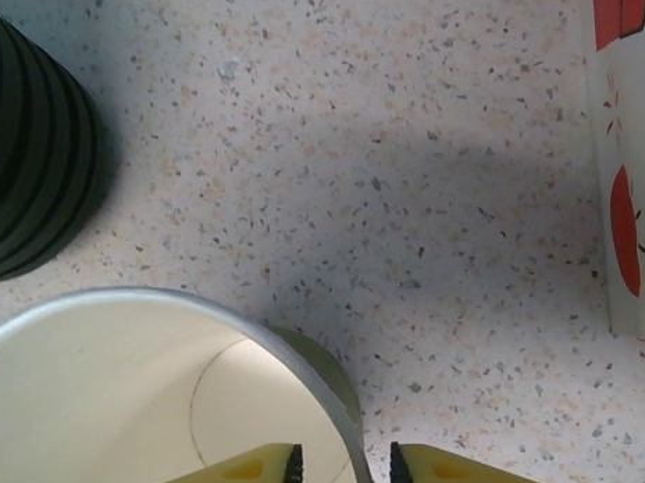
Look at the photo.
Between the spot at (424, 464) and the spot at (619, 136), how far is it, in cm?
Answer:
13 cm
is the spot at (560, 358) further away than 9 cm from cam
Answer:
yes
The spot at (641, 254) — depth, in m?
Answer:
0.15 m
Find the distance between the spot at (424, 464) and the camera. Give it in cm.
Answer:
8 cm
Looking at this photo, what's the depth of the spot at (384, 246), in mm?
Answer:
197 mm
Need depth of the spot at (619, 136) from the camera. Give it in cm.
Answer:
17 cm
